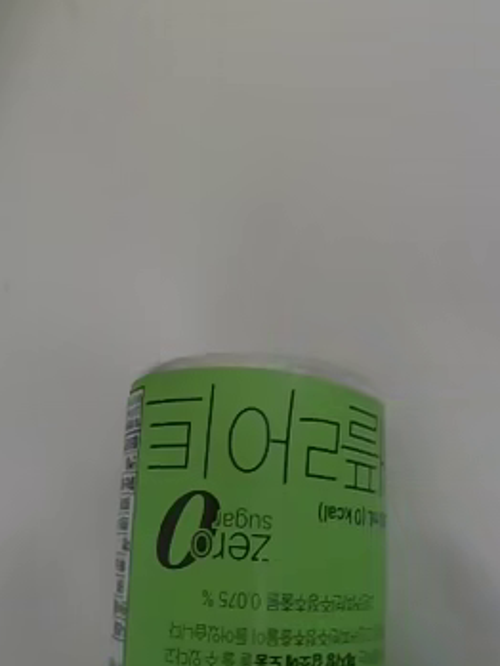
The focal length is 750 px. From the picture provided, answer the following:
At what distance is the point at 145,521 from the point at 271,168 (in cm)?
12.6

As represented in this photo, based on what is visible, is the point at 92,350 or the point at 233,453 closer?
the point at 233,453

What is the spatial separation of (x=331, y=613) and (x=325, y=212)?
0.404ft

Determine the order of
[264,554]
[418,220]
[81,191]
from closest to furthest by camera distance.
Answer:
[264,554] → [418,220] → [81,191]

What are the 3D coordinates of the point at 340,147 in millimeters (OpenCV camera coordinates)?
(28, -57, 234)

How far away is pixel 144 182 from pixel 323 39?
0.244ft

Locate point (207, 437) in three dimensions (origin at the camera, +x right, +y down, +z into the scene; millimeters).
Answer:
(-9, 22, 156)

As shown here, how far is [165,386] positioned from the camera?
0.165 meters

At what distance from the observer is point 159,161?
0.254 m

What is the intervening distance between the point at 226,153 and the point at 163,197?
0.025 meters

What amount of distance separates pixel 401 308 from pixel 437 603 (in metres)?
0.081

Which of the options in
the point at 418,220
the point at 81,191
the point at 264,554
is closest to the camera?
the point at 264,554

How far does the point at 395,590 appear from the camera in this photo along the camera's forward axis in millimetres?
194

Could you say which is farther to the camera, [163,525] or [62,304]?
[62,304]

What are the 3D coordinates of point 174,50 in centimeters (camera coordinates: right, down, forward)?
(-2.6, -9.7, 26.4)

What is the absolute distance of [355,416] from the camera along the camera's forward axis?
0.165 meters

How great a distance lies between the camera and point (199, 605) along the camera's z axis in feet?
0.485

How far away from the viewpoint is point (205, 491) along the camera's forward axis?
0.504ft

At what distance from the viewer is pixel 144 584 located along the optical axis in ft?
0.509

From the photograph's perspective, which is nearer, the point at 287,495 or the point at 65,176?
the point at 287,495

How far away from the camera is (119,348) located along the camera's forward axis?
23.9 centimetres

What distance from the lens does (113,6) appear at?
0.277 metres

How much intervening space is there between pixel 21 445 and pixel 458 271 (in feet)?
0.479
